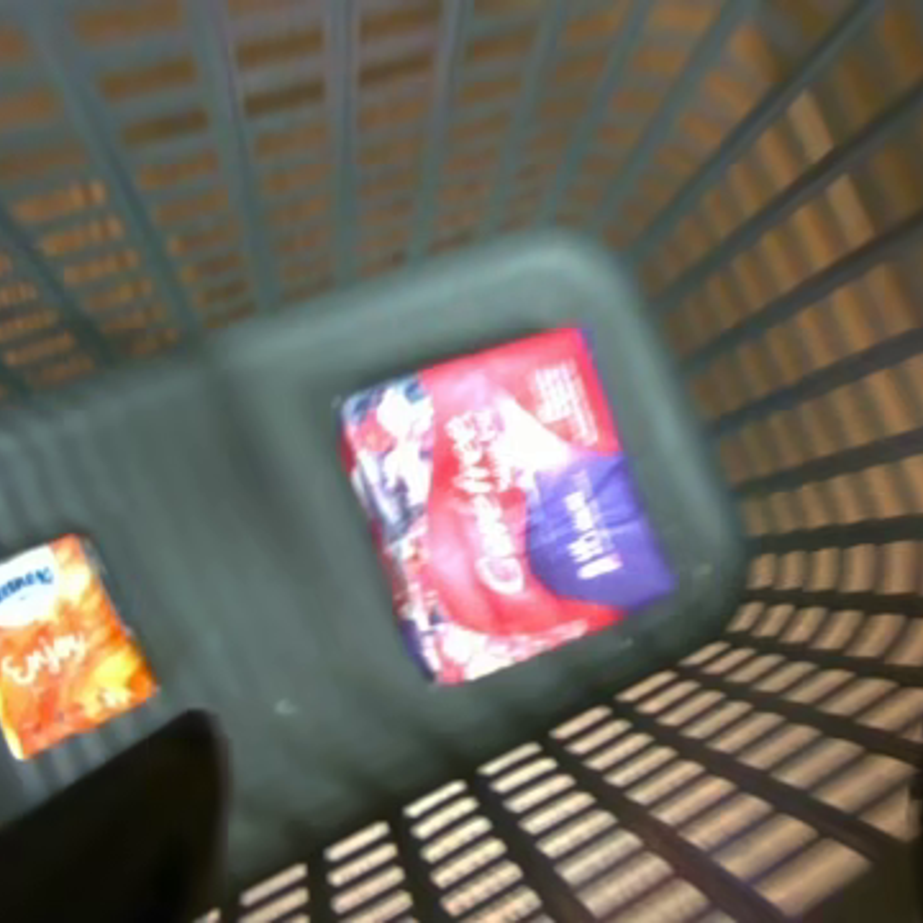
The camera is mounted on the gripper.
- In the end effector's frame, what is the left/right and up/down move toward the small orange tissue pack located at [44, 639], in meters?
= 0.207 left; 0.137 down
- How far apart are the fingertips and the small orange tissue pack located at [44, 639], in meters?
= 0.317
